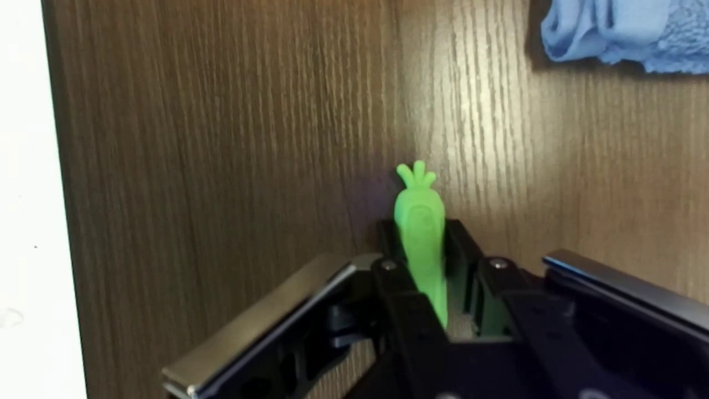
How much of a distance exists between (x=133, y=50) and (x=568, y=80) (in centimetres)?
19.4

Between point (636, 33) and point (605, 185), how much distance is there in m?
0.065

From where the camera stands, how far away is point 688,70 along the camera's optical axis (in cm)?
16.4

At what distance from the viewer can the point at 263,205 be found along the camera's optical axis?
0.186 m

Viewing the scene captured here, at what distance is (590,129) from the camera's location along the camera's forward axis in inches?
7.08

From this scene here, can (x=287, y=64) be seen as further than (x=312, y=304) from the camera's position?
Yes

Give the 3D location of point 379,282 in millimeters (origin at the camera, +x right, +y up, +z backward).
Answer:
(7, -23, -116)

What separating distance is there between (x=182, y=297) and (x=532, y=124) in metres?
0.177

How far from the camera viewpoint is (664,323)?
0.099 m

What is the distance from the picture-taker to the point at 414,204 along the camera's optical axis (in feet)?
0.542

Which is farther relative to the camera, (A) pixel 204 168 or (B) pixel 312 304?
(A) pixel 204 168

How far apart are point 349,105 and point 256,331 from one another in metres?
0.115

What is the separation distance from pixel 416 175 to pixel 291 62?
2.97 inches

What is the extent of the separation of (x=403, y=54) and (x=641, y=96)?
0.345 ft

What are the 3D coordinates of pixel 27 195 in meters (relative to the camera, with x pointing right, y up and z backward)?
(-0.153, 0.003, -0.190)

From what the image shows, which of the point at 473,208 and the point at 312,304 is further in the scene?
the point at 473,208

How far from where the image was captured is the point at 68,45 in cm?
18.5

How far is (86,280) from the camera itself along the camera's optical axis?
0.192m

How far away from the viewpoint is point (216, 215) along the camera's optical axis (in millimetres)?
187

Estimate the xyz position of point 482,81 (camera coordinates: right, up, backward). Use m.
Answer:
(0.055, 0.052, -0.178)

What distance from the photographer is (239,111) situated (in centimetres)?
18.4
